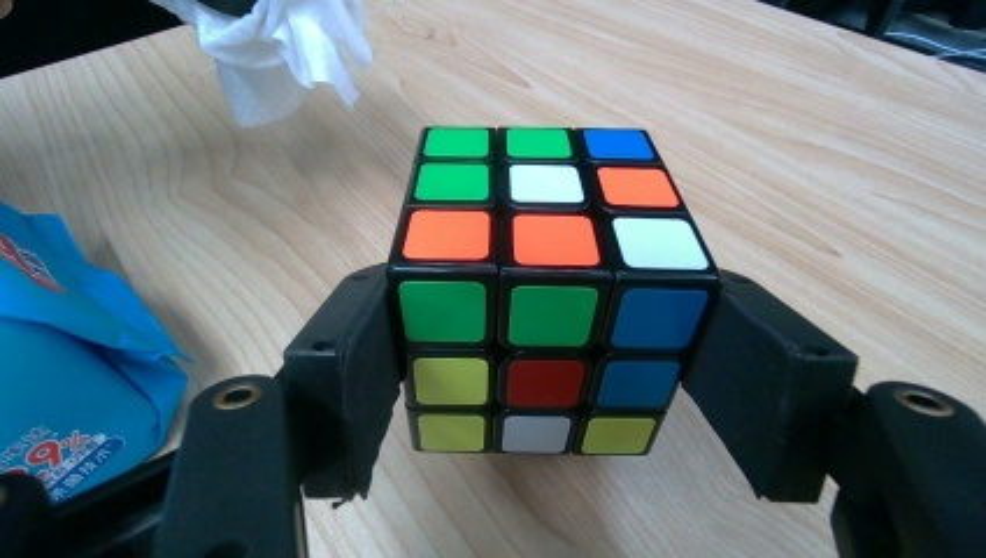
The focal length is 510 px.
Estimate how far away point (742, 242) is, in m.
0.202
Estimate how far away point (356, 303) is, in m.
0.072
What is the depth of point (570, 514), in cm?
13.9
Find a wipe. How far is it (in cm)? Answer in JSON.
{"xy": [280, 45], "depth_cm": 15.9}
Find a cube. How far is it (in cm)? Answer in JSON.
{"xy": [547, 289], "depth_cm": 7.8}
